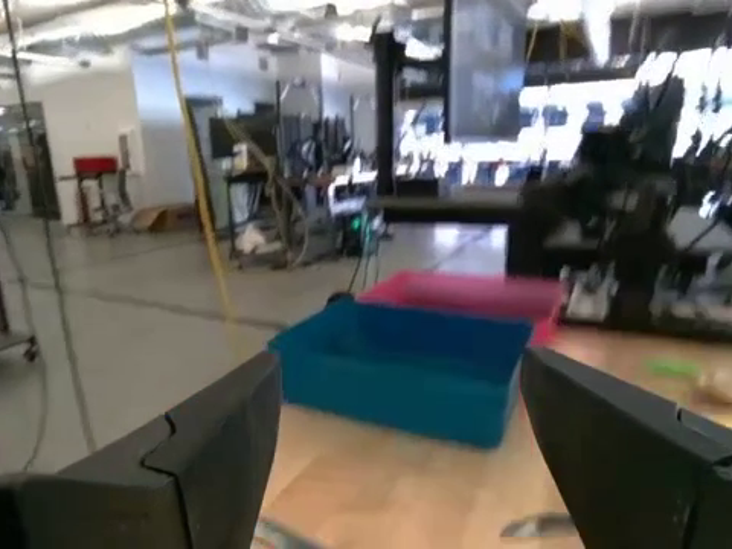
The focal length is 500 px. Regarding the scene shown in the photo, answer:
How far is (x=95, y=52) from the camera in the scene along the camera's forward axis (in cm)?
527.2

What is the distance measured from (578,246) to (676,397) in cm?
54.0

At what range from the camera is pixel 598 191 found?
569 mm

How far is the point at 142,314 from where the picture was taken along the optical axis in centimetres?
350.4

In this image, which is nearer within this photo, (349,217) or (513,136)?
(513,136)

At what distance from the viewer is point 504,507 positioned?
366 millimetres

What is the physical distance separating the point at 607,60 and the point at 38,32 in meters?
5.54

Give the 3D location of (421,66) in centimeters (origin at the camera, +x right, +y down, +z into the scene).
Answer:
(14.1, -53.0, 126.5)

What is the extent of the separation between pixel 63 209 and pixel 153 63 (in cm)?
192.5

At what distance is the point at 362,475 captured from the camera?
1.337 feet

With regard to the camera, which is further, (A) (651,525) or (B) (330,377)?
(B) (330,377)

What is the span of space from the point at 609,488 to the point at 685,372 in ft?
1.97

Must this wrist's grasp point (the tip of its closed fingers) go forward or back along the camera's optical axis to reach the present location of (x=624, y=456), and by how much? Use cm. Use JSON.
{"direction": "back", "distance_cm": 3.7}

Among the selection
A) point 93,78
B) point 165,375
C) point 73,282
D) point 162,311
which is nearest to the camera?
point 165,375

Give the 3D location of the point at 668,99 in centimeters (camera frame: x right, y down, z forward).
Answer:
(36.5, -21.1, 60.5)

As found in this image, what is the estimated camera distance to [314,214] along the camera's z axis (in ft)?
15.76

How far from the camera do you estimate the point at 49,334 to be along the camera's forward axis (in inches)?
123.67

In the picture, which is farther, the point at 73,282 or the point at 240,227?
the point at 240,227

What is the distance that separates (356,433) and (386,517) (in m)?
0.11

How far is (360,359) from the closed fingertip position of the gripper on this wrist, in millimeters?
532

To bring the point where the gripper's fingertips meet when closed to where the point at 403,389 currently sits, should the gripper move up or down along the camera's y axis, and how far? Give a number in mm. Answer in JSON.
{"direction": "down", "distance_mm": 84}

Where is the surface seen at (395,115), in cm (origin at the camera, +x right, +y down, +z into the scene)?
(7.2, -39.1, 121.9)

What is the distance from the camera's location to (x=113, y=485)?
45mm

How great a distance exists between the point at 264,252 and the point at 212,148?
114.6 centimetres

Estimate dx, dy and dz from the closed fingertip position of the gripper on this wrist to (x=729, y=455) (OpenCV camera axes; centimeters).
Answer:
(3.8, 0.2, -4.8)

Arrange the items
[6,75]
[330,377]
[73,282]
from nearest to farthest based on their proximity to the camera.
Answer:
[330,377]
[73,282]
[6,75]

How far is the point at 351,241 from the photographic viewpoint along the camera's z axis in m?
4.89
